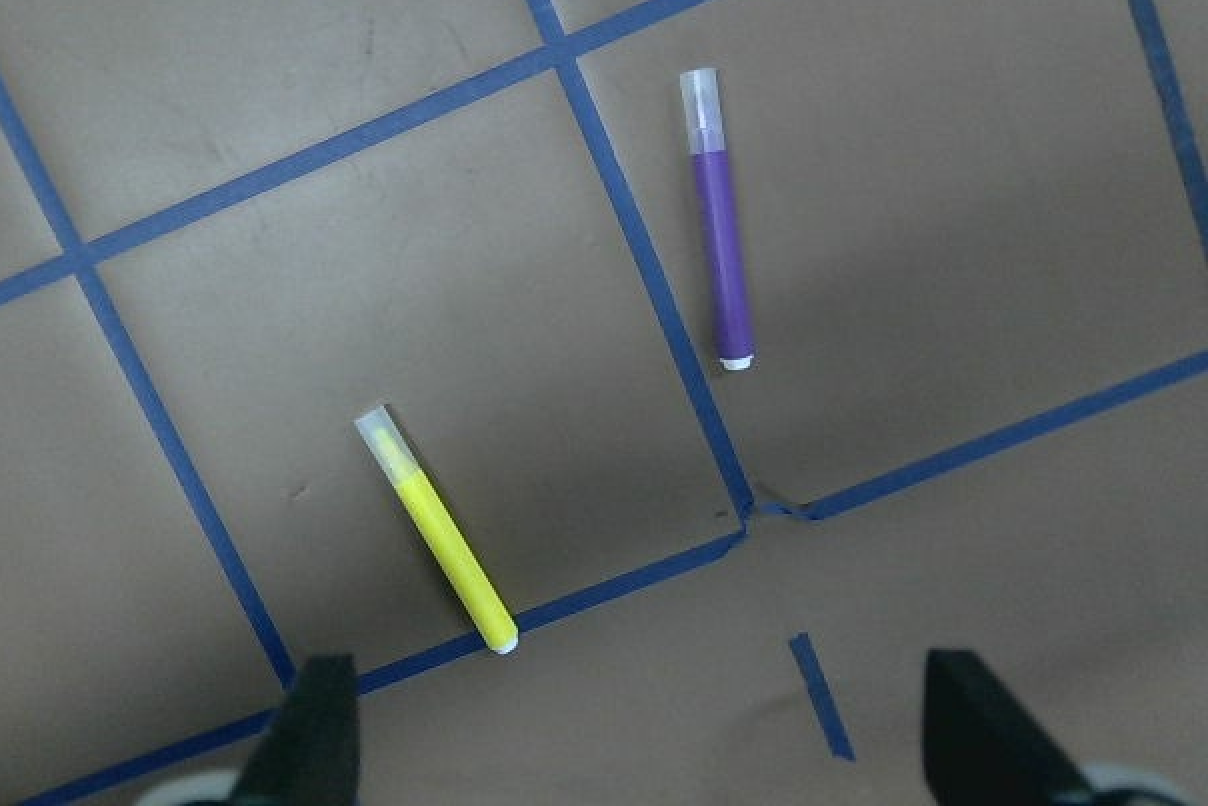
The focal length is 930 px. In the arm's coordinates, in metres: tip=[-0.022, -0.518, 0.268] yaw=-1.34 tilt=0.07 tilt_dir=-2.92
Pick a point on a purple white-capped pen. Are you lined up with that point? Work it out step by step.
Purple white-capped pen: at (735, 337)
Spot straight below the gripper: (600, 352)
Offset right in the image ≈ 0.061 m
Offset up in the image ≈ 0.008 m
Image right, in the arm's axes = (cos(yaw), sin(yaw)) = (cos(-1.34), sin(-1.34)) = (0.229, -0.973)
Image up, in the arm's axes = (-sin(yaw), cos(yaw)) = (0.973, 0.229)
Move = offset right × image right + offset up × image up = 0.061 × (0.229, -0.973) + 0.008 × (0.973, 0.229) = (0.022, -0.058) m
Target = tip + move = (-0.022, -0.518) + (0.022, -0.058) = (0.000, -0.576) m
Length of the move = √(0.022² + (-0.058)²) = 0.062 m
Lined up (within 0.02 m)? 0.062 ≥ 0.02, so no
